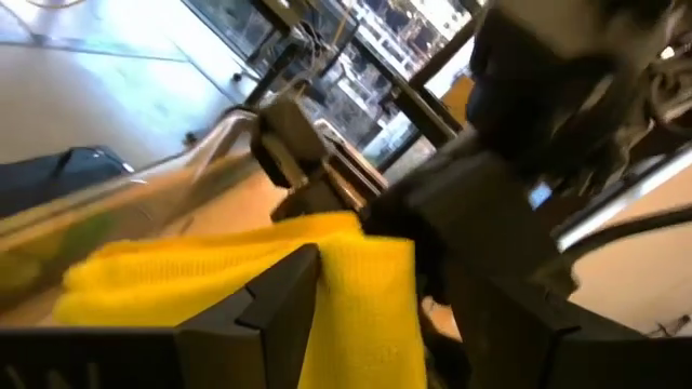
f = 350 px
Report the depth value at the yellow towel near (362, 297). Answer in cm. -> Judging by eye, the yellow towel near (362, 297) is 9.6 centimetres from the camera.
At what distance from the camera does the surface at (313, 255) appear? Answer in cm. -> The distance from the camera to the surface at (313, 255) comes out to 9.0 centimetres.
Could you estimate how far the surface at (358, 36) is from the camera? Answer in cm. -> In camera coordinates, the surface at (358, 36) has a depth of 261.3 centimetres.
i need the depth for the surface at (120, 103)
Answer in cm. -> The depth of the surface at (120, 103) is 145.9 centimetres.
Which lies at a shorter distance from the camera: the surface at (40, 118) or the surface at (506, 373)? -> When the surface at (40, 118) and the surface at (506, 373) are compared by distance to the camera, the closer is the surface at (506, 373).
distance camera the surface at (482, 362)
Answer in cm. -> The scene depth at the surface at (482, 362) is 7.9 centimetres.
Give the depth of the surface at (182, 90) relative to the camera. Answer in cm. -> The camera sees the surface at (182, 90) at a depth of 184.9 centimetres.
Report the point-to-point distance between the surface at (182, 90) and the surface at (313, 255). Answer in cm. -> Going straight from the surface at (182, 90) to the surface at (313, 255) covers 205.1 centimetres.
